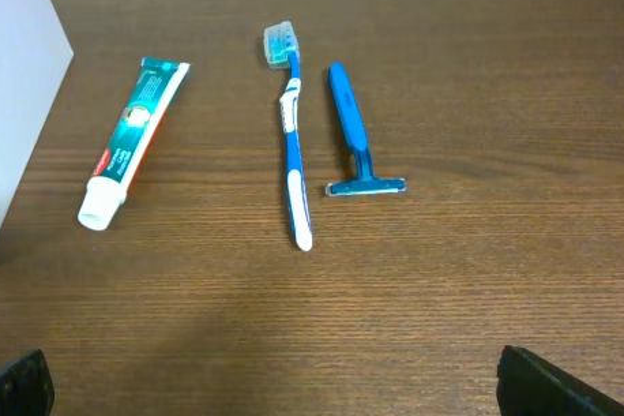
alignment move for the toothpaste at (162, 72)?
Approximately 7.2 cm to the left and 3.2 cm up.

Teleop check — nudging the hand 62 cm forward, would it still be short of the toothpaste at (162, 72)?
No

